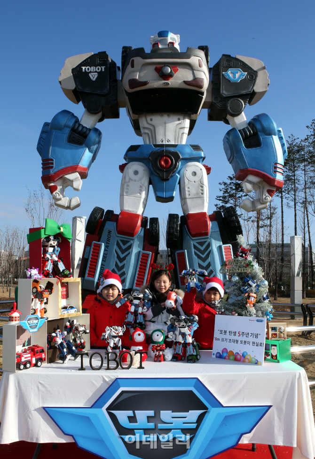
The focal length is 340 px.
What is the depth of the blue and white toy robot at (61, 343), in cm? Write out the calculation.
Endpoints: (53, 331), (74, 359)
Actual size ~ 26.9 cm
Apparent size = sqrt((74 - 53)**2 + (359 - 331)**2) = 35 px
Distance from the camera = focal length * actual size / apparent size = 340 * 26.9 / 35 = 261.3 cm
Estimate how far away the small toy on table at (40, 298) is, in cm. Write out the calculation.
Endpoints: (48, 281), (42, 317)
Actual size ~ 29.1 cm
Apparent size = sqrt((48 - 42)**2 + (317 - 281)**2) = 36 px
Distance from the camera = focal length * actual size / apparent size = 340 * 29.1 / 36 = 274.8 cm
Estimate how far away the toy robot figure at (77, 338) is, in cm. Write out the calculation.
Endpoints: (74, 320), (74, 351)
Actual size ~ 24.5 cm
Apparent size = 351 - 320 = 31 px
Distance from the camera = focal length * actual size / apparent size = 340 * 24.5 / 31 = 268.7 cm
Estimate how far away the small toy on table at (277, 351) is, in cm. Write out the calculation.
Endpoints: (264, 352), (290, 352)
Actual size ~ 20.1 cm
Apparent size = 290 - 264 = 26 px
Distance from the camera = focal length * actual size / apparent size = 340 * 20.1 / 26 = 262.8 cm
